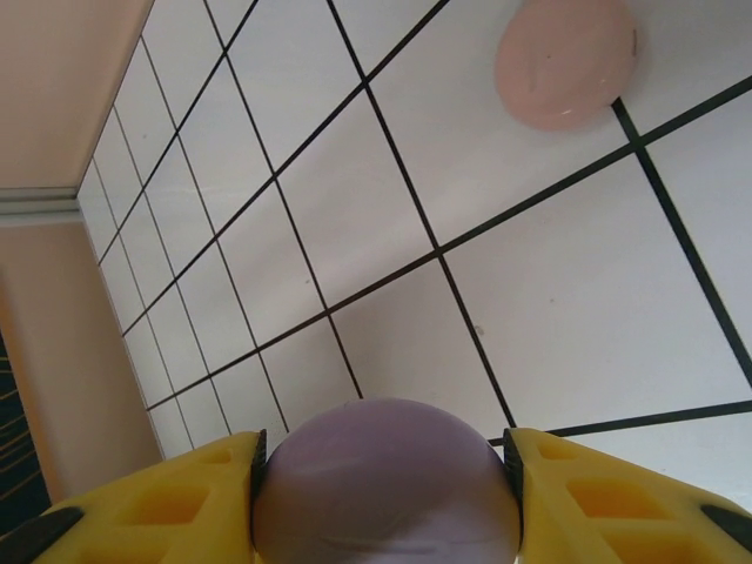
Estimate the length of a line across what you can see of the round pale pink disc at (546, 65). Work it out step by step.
Actual size ≈ 4.8 cm
Opposite edges: (496, 65), (633, 65)
Apparent size = 633 − 496 = 137 px
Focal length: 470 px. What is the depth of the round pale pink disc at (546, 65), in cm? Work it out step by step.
Distance from the camera = focal length × actual size ÷ apparent size = 470 × 4.8 ÷ 137 = 16.5 cm
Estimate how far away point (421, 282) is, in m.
0.248
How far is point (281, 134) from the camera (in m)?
0.303
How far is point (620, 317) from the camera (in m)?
0.183
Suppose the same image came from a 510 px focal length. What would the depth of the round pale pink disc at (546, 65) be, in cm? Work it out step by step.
Distance from the camera = focal length × actual size ÷ apparent size = 510 × 4.8 ÷ 137 = 17.9 cm
